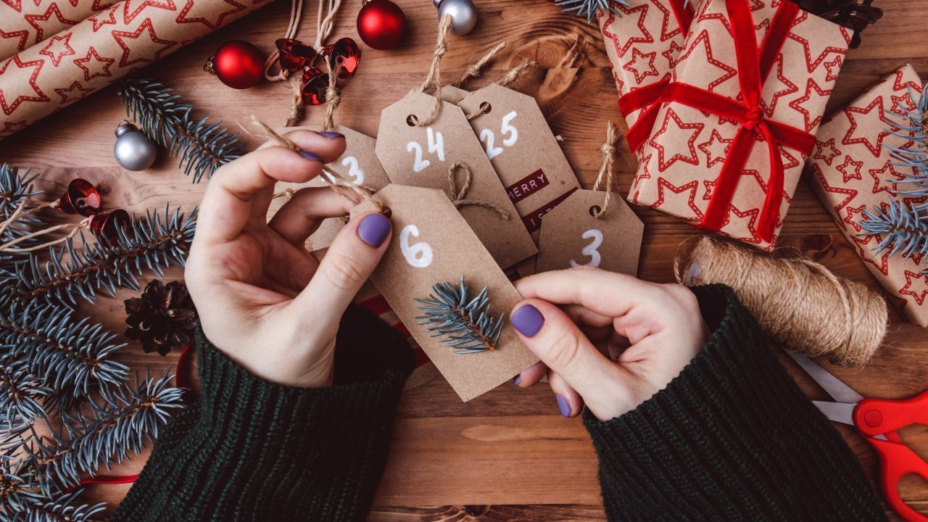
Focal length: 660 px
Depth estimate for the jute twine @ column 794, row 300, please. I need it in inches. approx. 12.3 inches
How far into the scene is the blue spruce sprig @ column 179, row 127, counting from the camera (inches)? approx. 13.0 inches
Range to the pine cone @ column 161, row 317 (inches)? approx. 12.7 inches
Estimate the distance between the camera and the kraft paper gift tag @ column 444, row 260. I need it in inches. approx. 10.8 inches
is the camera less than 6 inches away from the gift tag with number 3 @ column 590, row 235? no
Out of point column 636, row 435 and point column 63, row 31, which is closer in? point column 636, row 435
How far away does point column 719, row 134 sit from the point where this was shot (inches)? approx. 12.0 inches
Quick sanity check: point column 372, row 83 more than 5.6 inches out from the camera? yes
